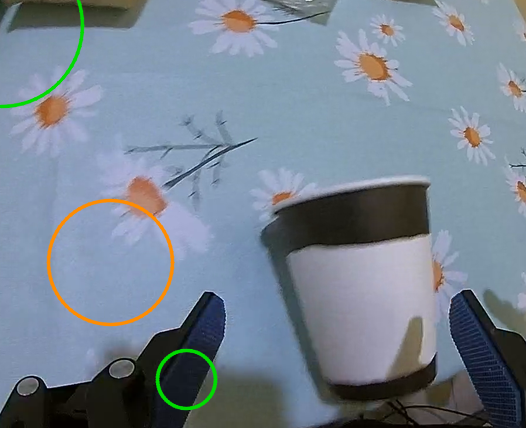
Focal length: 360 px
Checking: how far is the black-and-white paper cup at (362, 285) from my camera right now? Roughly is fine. roughly 13cm
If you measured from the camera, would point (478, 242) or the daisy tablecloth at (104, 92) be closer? the daisy tablecloth at (104, 92)
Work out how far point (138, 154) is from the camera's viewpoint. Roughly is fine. roughly 18cm
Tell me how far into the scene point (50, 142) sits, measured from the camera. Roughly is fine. roughly 17cm
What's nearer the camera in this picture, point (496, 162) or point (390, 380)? point (390, 380)
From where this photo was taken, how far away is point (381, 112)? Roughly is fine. roughly 23cm
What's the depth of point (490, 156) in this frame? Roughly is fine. roughly 26cm
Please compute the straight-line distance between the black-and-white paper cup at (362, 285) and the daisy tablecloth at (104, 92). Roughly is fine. roughly 17cm
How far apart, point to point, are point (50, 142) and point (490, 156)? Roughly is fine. roughly 32cm
